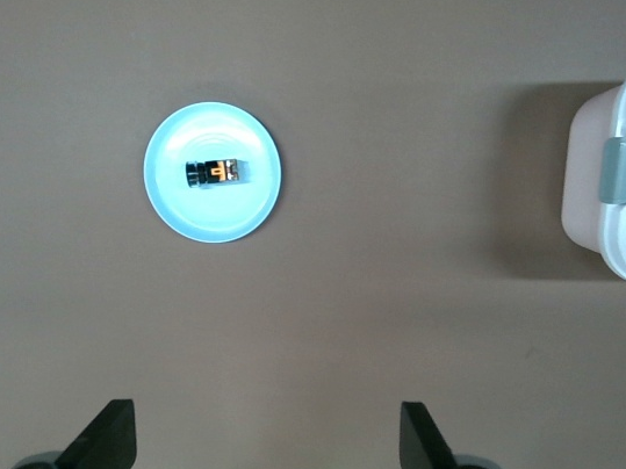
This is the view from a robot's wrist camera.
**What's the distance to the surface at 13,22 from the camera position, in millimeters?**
595 mm.

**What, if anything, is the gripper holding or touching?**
Nothing

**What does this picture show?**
A small black object with orange markings lies on a round light-blue plate on a grey-brown surface, with part of a pale container with a blue-grey clip at the right edge and two dark gripper fingers at the bottom.

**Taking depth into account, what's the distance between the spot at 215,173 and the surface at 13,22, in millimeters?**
343 mm.

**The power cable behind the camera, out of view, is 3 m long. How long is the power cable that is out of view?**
The power cable is 3 m long.

